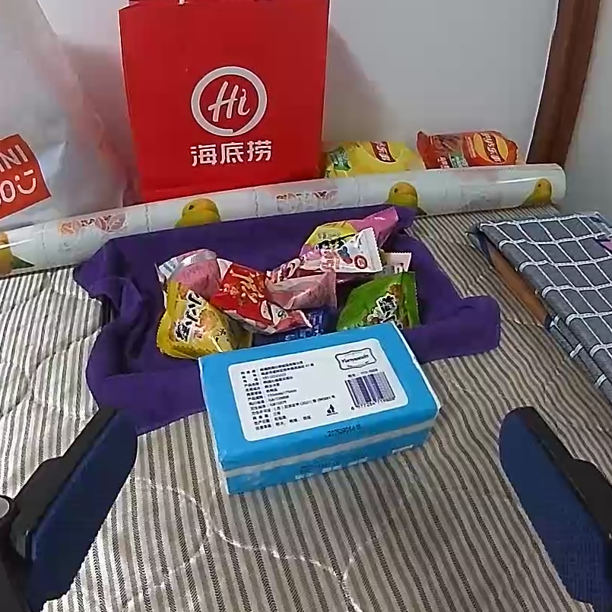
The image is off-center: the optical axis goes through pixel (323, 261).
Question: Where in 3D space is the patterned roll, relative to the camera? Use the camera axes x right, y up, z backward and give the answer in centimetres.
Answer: (-7.6, 8.0, -51.9)

